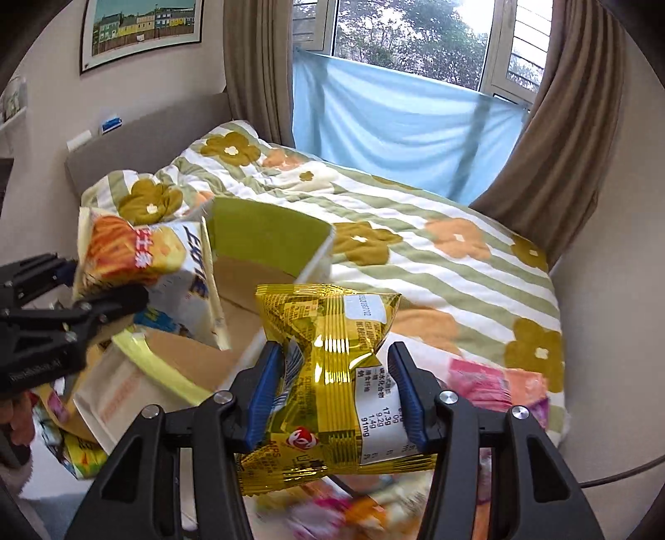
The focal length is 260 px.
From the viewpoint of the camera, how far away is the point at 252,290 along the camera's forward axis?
17.23 inches

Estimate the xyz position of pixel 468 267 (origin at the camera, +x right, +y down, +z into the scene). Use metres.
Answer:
(0.474, -0.054, 0.803)

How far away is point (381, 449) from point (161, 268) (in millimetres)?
153

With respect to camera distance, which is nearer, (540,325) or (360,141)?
(540,325)

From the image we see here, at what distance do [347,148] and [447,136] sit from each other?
1.983 ft

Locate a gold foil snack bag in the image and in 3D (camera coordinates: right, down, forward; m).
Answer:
(332, 332), at (0.000, 0.020, 0.105)

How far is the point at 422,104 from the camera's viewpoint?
3.448ft

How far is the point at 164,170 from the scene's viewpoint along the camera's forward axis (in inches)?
35.71

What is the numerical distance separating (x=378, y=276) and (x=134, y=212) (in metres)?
0.916

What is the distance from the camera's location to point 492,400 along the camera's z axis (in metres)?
0.272

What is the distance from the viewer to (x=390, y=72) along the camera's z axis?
0.989m

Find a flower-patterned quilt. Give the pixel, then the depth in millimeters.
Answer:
(437, 249), 852 millimeters

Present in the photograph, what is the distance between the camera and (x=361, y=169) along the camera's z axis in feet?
4.779

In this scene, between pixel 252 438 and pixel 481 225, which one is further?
pixel 481 225

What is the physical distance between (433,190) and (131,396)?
1581 mm

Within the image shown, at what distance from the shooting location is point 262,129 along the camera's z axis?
1.333 m

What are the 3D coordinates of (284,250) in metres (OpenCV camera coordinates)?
(-0.085, -0.057, 0.446)

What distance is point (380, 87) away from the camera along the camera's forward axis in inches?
42.11
